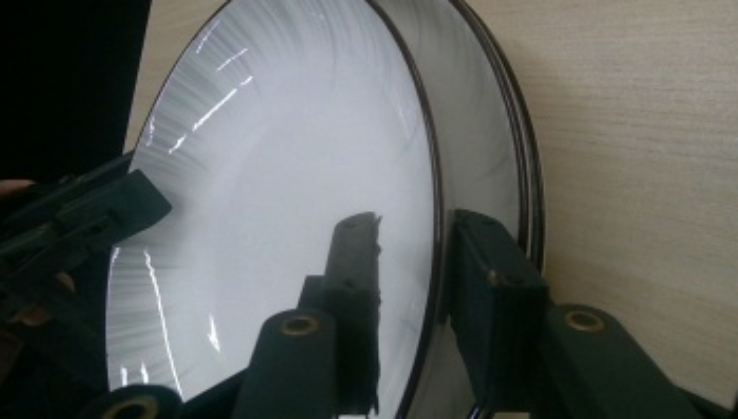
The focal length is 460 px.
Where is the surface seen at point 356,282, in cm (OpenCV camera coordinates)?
(-0.2, 1.2, 7.4)

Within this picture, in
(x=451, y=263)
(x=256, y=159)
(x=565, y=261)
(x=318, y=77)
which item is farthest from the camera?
(x=256, y=159)

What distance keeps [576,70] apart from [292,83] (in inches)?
4.38

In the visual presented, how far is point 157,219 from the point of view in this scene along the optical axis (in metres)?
0.20

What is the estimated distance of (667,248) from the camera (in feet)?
0.36

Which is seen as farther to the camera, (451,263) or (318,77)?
(318,77)

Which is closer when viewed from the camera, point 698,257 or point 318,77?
point 698,257

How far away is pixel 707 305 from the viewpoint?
10.4 cm

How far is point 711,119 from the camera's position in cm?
10.6

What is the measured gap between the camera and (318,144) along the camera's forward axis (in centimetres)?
19.0

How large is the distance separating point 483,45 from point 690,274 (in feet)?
0.24

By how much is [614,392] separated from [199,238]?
0.706 feet

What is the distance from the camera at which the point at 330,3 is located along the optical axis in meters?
0.16

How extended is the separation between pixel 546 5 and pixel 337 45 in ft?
0.24

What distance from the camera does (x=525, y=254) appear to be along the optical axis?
8.0cm

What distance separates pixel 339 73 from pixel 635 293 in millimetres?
123

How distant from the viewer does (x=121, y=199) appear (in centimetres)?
19.3

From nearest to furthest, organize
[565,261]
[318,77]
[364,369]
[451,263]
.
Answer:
[364,369], [451,263], [565,261], [318,77]

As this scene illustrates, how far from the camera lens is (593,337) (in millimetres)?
64

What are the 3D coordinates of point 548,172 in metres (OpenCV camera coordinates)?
(0.052, -0.011, 0.133)

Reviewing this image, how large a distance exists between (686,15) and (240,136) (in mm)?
175

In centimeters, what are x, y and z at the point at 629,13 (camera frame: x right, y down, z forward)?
(6.9, -5.2, 12.1)

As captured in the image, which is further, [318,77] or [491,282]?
[318,77]
